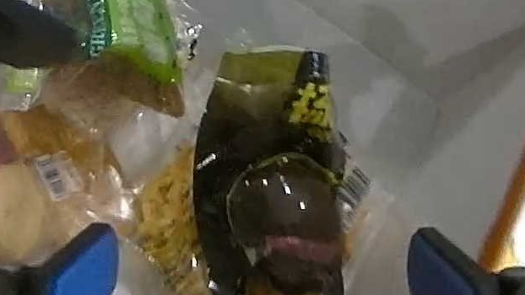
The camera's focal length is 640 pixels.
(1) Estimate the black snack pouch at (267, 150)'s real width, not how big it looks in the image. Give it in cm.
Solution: 5.3 centimetres
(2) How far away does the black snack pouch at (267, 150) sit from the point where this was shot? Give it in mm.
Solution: 221 millimetres
